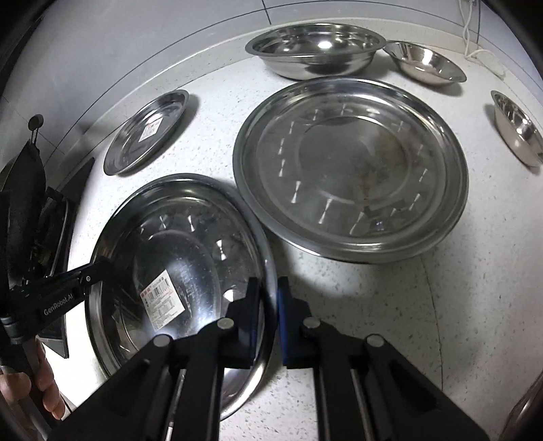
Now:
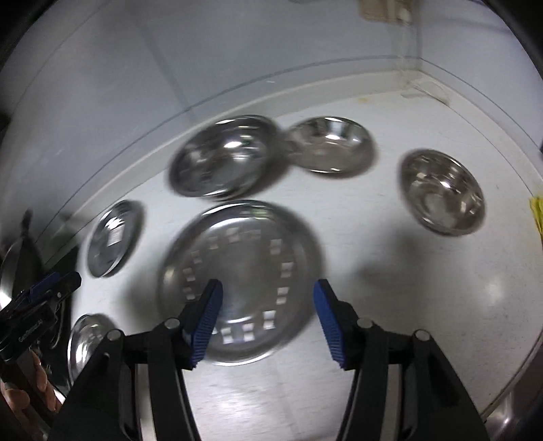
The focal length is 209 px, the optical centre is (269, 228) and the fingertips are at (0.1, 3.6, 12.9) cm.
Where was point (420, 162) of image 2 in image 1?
[503, 104]
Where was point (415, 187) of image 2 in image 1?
[504, 120]
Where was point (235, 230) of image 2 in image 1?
[346, 104]
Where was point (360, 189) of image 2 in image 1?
[458, 107]
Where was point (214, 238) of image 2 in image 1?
[317, 109]
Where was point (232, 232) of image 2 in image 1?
[342, 105]
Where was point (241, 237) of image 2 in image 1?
[356, 112]
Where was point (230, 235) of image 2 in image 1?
[340, 107]
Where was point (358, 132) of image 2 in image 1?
[449, 66]
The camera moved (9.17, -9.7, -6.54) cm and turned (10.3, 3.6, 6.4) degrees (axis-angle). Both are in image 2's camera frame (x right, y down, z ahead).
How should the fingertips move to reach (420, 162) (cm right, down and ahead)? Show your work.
In image 1: (503, 104)
Lens distortion: too large to triangulate
Estimated depth ≈ 20.9 cm
Right of the camera ≈ 19.7 cm
Down from the camera ≈ -8.6 cm
Offset = (right, down, depth) − fingertips = (19.7, -8.6, 20.9) − (0.1, 3.6, 12.9) = (19.6, -12.2, 8.0) cm
Is that point where the fingertips would close? no
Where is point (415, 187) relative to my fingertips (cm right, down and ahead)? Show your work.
In image 1: (504, 120)
Lens distortion: too large to triangulate
Estimated depth ≈ 21.0 cm
Right of the camera ≈ 18.2 cm
Down from the camera ≈ -5.1 cm
Offset = (right, down, depth) − fingertips = (18.2, -5.1, 21.0) − (0.1, 3.6, 12.9) = (18.1, -8.7, 8.1) cm
Is that point where the fingertips would close? no
